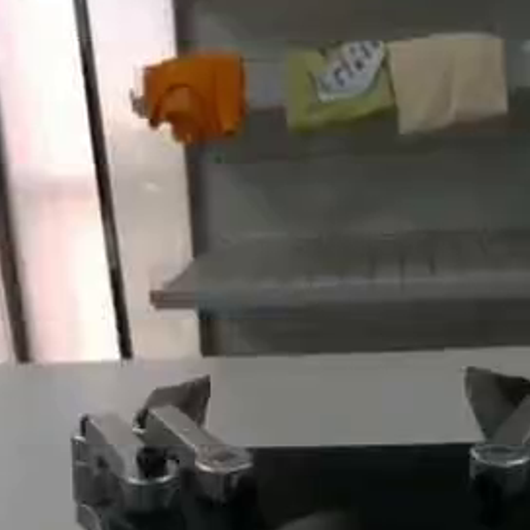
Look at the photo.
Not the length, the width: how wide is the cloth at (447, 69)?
18.9cm.
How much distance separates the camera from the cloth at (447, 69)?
111.0cm.
